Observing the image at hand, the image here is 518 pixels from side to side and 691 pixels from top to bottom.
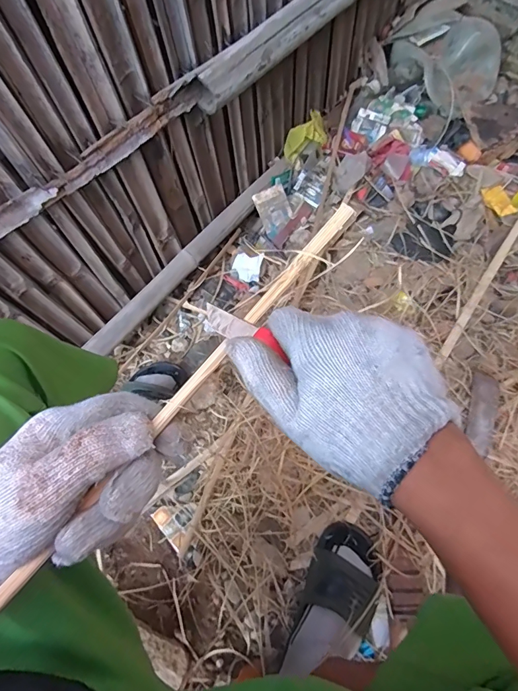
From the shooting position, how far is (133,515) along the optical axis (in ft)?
0.829

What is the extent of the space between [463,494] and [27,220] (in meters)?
0.595

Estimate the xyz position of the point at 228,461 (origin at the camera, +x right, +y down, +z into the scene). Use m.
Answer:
(-0.056, 0.213, 0.766)

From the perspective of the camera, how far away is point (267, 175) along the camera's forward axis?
0.939m

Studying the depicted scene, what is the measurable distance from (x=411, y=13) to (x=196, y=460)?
1142mm

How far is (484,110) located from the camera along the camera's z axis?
0.961 m

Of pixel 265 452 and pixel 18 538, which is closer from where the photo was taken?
pixel 18 538

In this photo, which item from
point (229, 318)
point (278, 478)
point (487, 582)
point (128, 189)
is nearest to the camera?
point (487, 582)

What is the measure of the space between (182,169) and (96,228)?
195 mm

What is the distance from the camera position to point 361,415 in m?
0.237

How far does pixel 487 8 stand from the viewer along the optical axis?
98.7 cm

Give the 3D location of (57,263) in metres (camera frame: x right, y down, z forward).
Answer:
(-0.323, -0.131, 0.668)

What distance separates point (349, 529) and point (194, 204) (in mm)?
664

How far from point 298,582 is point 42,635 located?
452mm

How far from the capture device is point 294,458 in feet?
2.450

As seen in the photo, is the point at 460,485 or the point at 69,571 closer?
the point at 460,485

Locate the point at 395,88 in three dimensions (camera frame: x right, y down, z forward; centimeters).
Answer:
(32.7, -61.5, 99.9)

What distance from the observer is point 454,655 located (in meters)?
0.400

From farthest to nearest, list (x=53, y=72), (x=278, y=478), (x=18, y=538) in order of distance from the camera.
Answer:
(x=278, y=478) → (x=53, y=72) → (x=18, y=538)

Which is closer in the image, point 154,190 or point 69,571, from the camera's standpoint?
point 69,571

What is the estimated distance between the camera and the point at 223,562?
28.18 inches

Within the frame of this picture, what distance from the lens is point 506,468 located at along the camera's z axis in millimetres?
705

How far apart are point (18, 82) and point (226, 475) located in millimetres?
644
